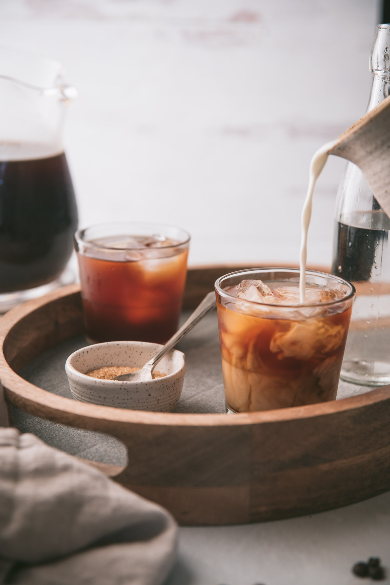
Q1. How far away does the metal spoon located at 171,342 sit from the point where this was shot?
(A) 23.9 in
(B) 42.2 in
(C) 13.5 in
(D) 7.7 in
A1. A

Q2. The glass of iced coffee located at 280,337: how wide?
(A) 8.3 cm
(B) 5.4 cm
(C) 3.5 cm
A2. A

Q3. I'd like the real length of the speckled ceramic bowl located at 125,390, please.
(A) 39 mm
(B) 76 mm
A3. B

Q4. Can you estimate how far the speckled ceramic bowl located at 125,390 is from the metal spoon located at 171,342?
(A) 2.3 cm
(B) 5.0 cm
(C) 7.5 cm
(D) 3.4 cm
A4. C

